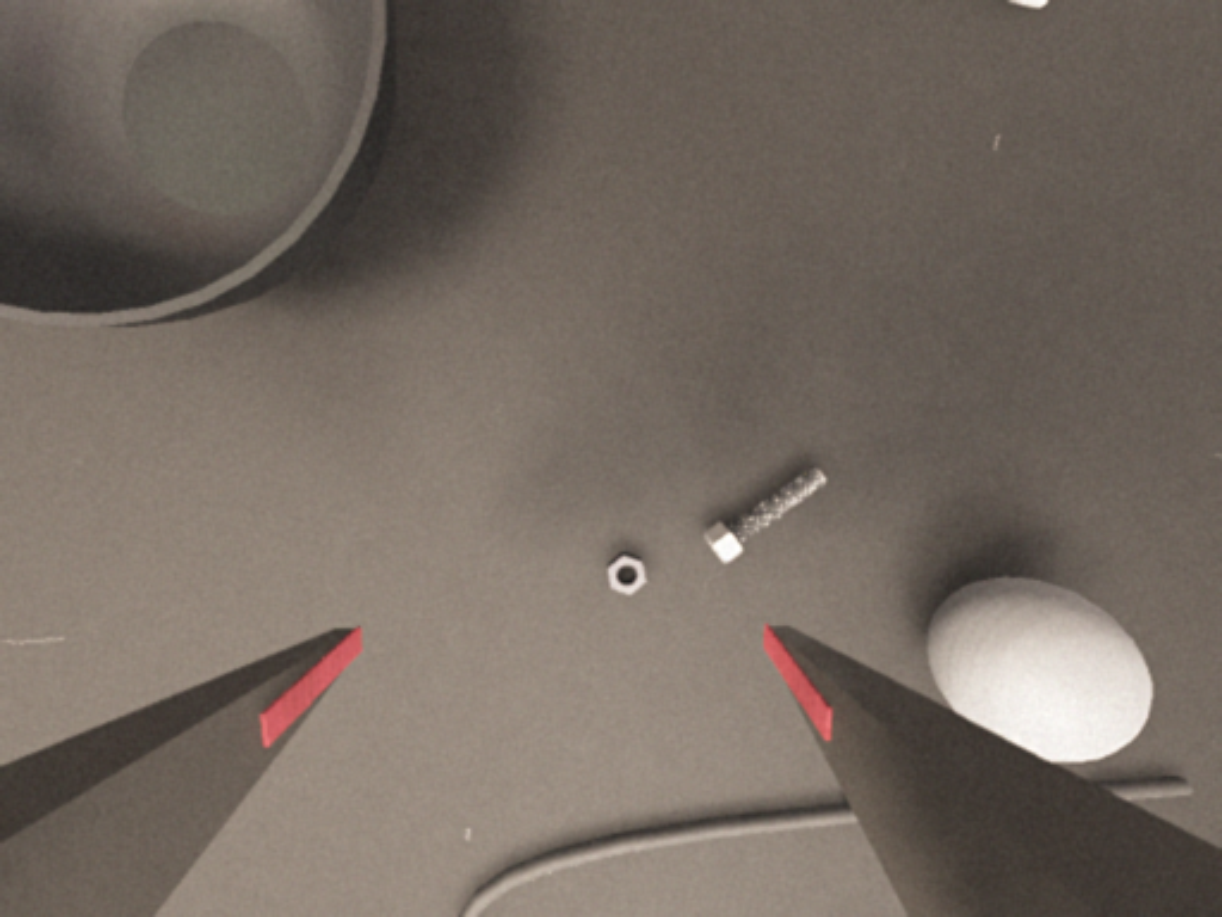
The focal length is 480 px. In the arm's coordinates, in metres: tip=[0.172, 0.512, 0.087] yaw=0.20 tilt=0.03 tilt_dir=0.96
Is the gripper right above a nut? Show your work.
Nut: at (626, 583)
Going straight down, the gripper lands at: (573, 566)
Error right in the image: about 0.020 m
Error up in the image: about -0.005 m
Image right, in the arm's axes = (cos(yaw), sin(yaw)) = (cos(0.20), sin(0.20)) = (0.980, 0.199)
Image up, in the arm's axes = (-sin(yaw), cos(yaw)) = (-0.199, 0.980)
Move = error right * image right + error up * image up = 0.020 * (0.980, 0.199) + (-0.005) * (-0.199, 0.980) = (0.021, -0.001) m
New position = tip + move = (0.172, 0.512) + (0.021, -0.001) = (0.193, 0.511) m
Length of the move = sqrt(0.021^2 + (-0.001)^2) = 0.021 m
Lined up (within 0.02 m)? 0.021 >= 0.02, so no
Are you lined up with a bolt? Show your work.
Bolt: at (762, 514)
Going straight down, the gripper lands at: (573, 566)
Error right in the image: about 0.070 m
Error up in the image: about 0.022 m
Image right, in the arm's axes = (cos(yaw), sin(yaw)) = (cos(0.20), sin(0.20)) = (0.980, 0.199)
Image up, in the arm's axes = (-sin(yaw), cos(yaw)) = (-0.199, 0.980)
Move = error right * image right + error up * image up = 0.070 * (0.980, 0.199) + 0.022 * (-0.199, 0.980) = (0.064, 0.035) m
New position = tip + move = (0.172, 0.512) + (0.064, 0.035) = (0.236, 0.547) m
Length of the move = sqrt(0.064^2 + 0.035^2) = 0.073 m
Lined up (within 0.02 m)? 0.073 >= 0.02, so no
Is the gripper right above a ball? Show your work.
Ball: at (1039, 667)
Going straight down, the gripper lands at: (573, 566)
Error right in the image: about 0.140 m
Error up in the image: about -0.016 m
Image right, in the arm's axes = (cos(yaw), sin(yaw)) = (cos(0.20), sin(0.20)) = (0.980, 0.199)
Image up, in the arm's axes = (-sin(yaw), cos(yaw)) = (-0.199, 0.980)
Move = error right * image right + error up * image up = 0.140 * (0.980, 0.199) + (-0.016) * (-0.199, 0.980) = (0.140, 0.012) m
New position = tip + move = (0.172, 0.512) + (0.140, 0.012) = (0.312, 0.524) m
Length of the move = sqrt(0.140^2 + 0.012^2) = 0.141 m
Lined up (within 0.02 m)? 0.141 >= 0.02, so no
